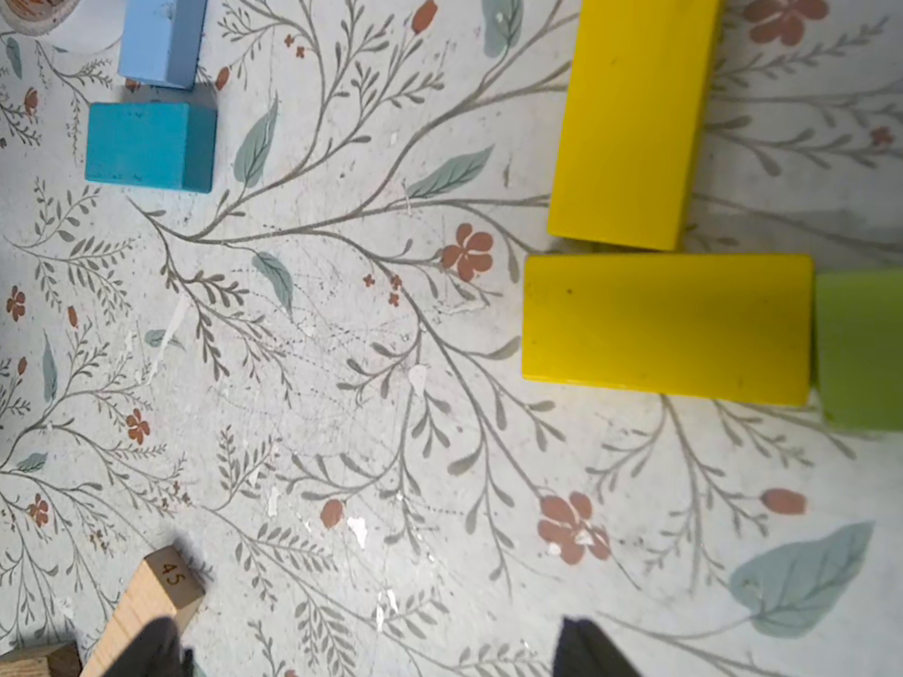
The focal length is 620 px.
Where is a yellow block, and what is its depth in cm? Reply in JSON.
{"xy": [652, 7], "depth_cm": 14.3}
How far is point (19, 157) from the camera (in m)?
0.314
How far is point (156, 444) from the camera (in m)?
0.263
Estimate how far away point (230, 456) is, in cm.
24.0
